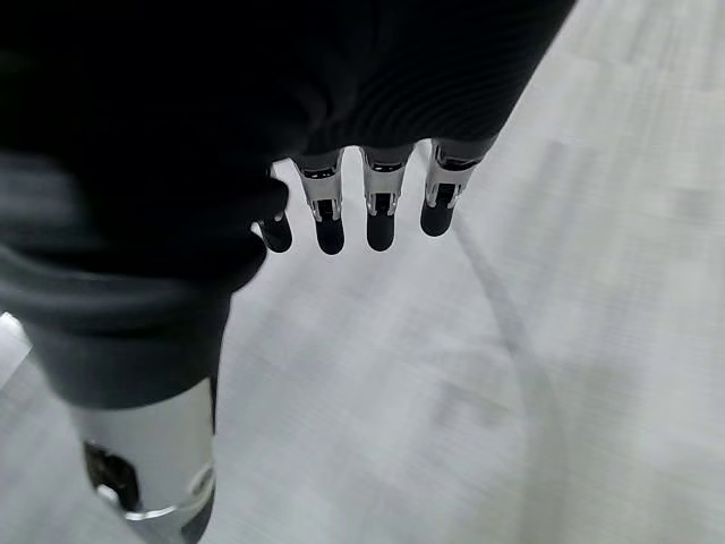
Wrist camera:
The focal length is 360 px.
Q1. From this vantage point, how far off is point column 130, row 376, in mm? Number only.
A1. 62

Q2. How far does the camera sit from point column 335, row 207, in mm? Number only.
A2. 173

Q3. So how far away from us is point column 144, row 509 in this picture, in mm? Number only.
A3. 80

Q4. Report the depth value at point column 100, row 426. Measure in mm. Number only.
A4. 67

Q5. Given 100 millimeters, is point column 287, row 145 nearer the camera than that? Return a boolean.
A5. true

Q6. Range to point column 503, row 75, in mm? Number only.
A6. 70

Q7. How far back from the lens is point column 136, row 489, in mm? Number only.
A7. 76

Q8. Report the point-to-point distance between point column 335, row 207 and point column 100, row 426. Measure in mm. Number only.
A8. 132

